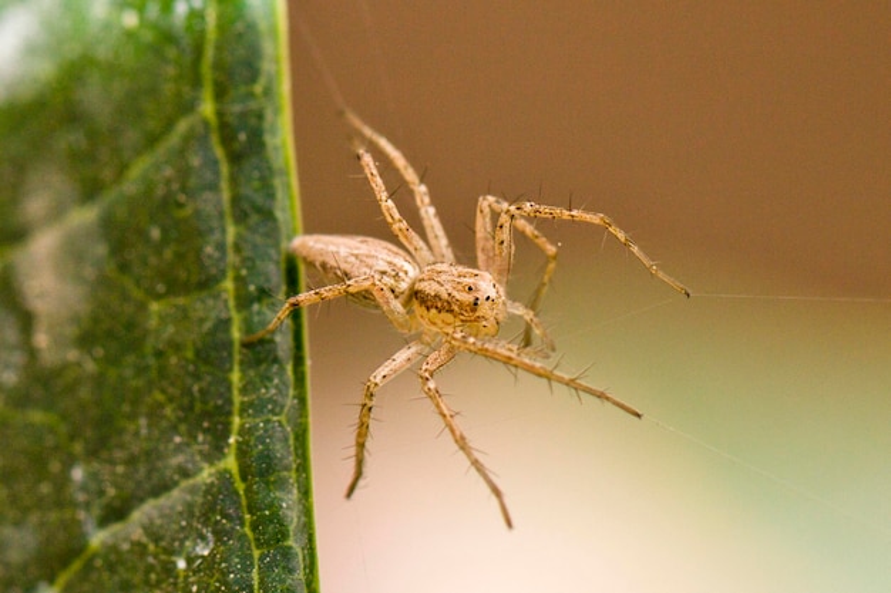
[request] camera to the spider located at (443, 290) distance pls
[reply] 4.7 centimetres
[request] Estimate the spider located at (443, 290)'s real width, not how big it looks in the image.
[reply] 1.2 centimetres
